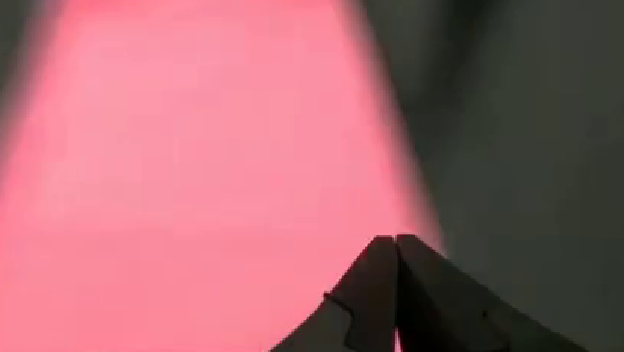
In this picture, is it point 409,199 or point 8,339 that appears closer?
point 8,339

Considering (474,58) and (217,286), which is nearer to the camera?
(217,286)

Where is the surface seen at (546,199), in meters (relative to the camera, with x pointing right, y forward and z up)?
(0.094, 0.192, -0.009)

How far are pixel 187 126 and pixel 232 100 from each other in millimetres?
24

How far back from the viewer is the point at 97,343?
0.154 meters

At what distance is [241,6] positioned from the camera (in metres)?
0.280

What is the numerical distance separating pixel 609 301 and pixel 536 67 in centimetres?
13.3

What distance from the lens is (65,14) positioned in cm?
27.0

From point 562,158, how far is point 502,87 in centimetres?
5.0

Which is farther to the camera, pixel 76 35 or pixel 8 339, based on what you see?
pixel 76 35

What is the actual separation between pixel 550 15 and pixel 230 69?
19.1 centimetres

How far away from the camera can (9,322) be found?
0.158 metres

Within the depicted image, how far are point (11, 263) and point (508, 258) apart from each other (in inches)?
6.79

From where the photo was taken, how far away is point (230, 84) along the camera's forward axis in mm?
235

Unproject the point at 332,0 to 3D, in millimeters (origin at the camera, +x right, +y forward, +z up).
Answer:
(12, 288, 103)

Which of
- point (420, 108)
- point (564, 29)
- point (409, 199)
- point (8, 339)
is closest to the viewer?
point (8, 339)

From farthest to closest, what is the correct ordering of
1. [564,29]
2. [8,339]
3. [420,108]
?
1. [564,29]
2. [420,108]
3. [8,339]

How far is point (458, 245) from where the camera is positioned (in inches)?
7.00

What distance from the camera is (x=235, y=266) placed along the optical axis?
0.562 ft

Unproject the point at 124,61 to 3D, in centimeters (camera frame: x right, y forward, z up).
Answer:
(-9.0, 24.5, 5.6)

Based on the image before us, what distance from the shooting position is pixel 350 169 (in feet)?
0.661

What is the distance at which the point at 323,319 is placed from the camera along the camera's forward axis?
68 mm

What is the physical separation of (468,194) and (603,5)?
0.634ft
